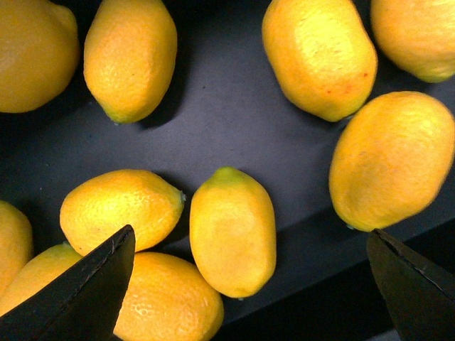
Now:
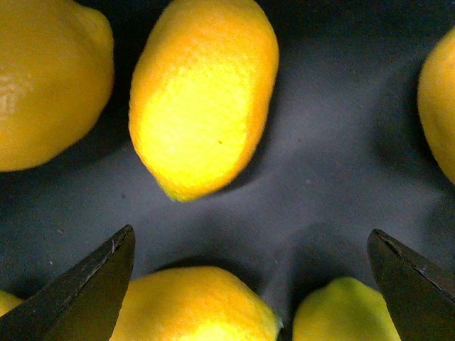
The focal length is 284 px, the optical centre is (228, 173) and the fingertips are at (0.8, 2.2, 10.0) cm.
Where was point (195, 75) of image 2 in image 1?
[115, 35]
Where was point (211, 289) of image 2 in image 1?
[137, 174]
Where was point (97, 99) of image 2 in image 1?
[66, 61]
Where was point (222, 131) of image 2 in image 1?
[133, 67]
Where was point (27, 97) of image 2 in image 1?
[21, 54]
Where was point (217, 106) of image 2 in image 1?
[129, 52]
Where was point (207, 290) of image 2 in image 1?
[134, 174]
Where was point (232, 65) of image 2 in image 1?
[136, 28]
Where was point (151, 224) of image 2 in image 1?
[109, 152]
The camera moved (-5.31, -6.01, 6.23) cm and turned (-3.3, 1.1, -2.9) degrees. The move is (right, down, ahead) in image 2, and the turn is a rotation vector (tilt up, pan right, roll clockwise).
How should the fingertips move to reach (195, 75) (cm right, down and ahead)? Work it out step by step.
Same point in image 1: (115, 35)
Lens distortion: small
With the camera's turn undone = (115, 35) rotated by (3.3, -1.1, 2.9) degrees = (113, 7)
Parallax in x = 113 − 195 = -82 px
Pixels from centre = 113 − 228 = -115 px
Depth = (focal length × move right − pixels from centre × move ahead) ÷ parallax = (284 × (-5.31) − (-115) × 6.23) ÷ (-82) = (-1508.04 − (-716.45)) ÷ (-82) = -791.59 ÷ (-82) = 9.7 cm
Right of the camera = (x − centre x) × depth ÷ focal length = (195 − 228) × 9.7 ÷ 284 = -1.1 cm
Down from the camera = (y − centre y) × depth ÷ focal length = (75 − 173) × 9.7 ÷ 284 = -3.3 cm
Offset = (right, down, depth) − fingertips = (-1.1, -3.3, 9.7) − (0.8, 2.2, 10.0) = (-1.9, -5.5, -0.3) cm
Would the fingertips close on that exact spot? no
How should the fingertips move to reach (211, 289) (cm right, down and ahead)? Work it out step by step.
Same point in image 1: (137, 174)
Lens distortion: small
With the camera's turn undone = (137, 174) rotated by (3.3, -1.1, 2.9) degrees = (131, 153)
Parallax in y = 153 − 289 = -136 px
Pixels from centre = 153 − 173 = -20 px
Depth = (focal length × move down − pixels from centre × move ahead) ÷ parallax = (284 × (-6.01) − (-20) × 6.23) ÷ (-136) = (-1706.84 − (-124.6)) ÷ (-136) = -1582.24 ÷ (-136) = 11.6 cm
Right of the camera = (x − centre x) × depth ÷ focal length = (211 − 228) × 11.6 ÷ 284 = -0.7 cm
Down from the camera = (y − centre y) × depth ÷ focal length = (289 − 173) × 11.6 ÷ 284 = 4.7 cm
Offset = (right, down, depth) − fingertips = (-0.7, 4.7, 11.6) − (0.8, 2.2, 10.0) = (-1.5, 2.5, 1.6) cm
Would the fingertips close on that exact spot? no
